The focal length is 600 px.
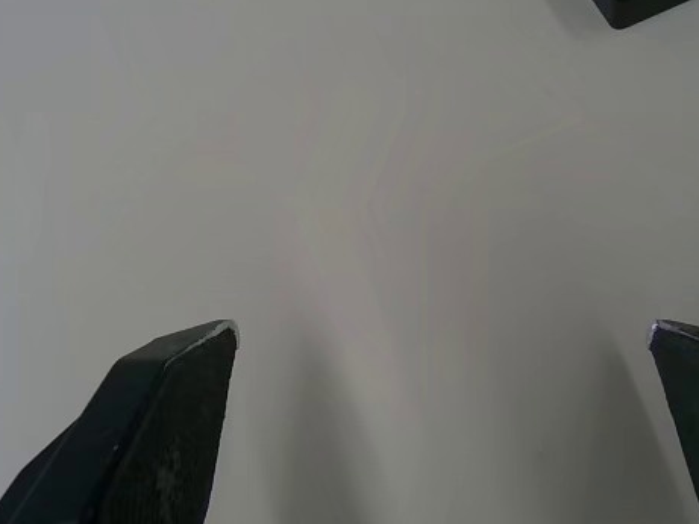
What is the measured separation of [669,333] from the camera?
3.44 inches

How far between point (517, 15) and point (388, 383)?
9.9 cm

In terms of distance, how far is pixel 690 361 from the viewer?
0.082 metres

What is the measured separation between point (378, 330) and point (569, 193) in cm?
5.1

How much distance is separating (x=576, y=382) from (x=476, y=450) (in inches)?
0.92

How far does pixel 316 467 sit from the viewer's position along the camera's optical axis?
123 millimetres

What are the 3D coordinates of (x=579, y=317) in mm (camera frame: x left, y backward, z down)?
(-46, -116, 11)

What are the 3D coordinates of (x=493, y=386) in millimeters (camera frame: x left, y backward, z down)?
(-29, -117, 25)

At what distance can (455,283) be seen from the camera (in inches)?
5.04

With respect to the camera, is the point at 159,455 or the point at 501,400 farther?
the point at 501,400

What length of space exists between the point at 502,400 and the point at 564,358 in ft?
0.049

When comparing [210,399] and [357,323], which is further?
[357,323]

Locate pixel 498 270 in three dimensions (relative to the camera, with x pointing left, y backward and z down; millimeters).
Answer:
(-32, -126, 2)

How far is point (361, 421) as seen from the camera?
123 mm

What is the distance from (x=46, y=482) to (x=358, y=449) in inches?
2.83

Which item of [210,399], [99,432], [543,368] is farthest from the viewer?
[543,368]

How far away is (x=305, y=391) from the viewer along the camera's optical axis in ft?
0.425

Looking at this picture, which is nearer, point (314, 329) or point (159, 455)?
point (159, 455)

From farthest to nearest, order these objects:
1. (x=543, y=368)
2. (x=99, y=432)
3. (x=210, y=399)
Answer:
1. (x=543, y=368)
2. (x=210, y=399)
3. (x=99, y=432)

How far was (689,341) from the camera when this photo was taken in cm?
8.2

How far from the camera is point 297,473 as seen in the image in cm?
12.3

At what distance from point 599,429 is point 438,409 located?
3.1cm

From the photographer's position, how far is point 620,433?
0.105m
